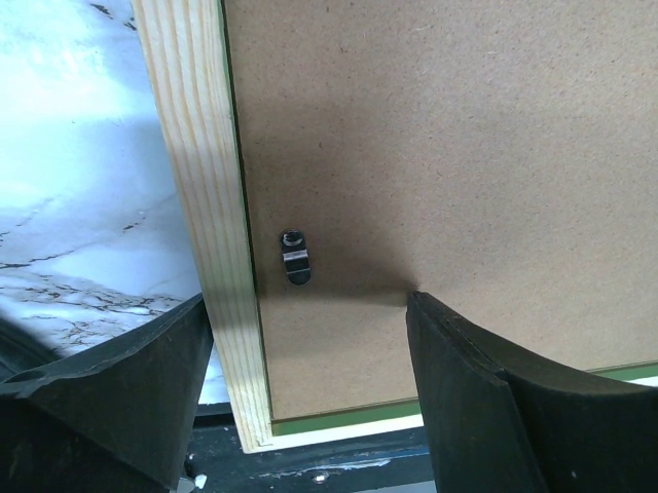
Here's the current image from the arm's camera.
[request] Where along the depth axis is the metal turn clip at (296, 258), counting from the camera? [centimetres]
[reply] 13.0 centimetres
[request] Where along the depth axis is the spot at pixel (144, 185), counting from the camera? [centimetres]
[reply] 11.6 centimetres
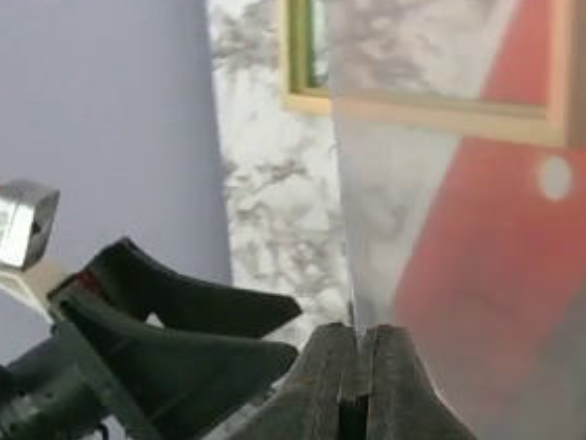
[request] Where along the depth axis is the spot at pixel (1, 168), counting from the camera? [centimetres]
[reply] 85.4 centimetres
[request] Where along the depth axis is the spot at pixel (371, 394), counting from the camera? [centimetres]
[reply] 10.2 centimetres
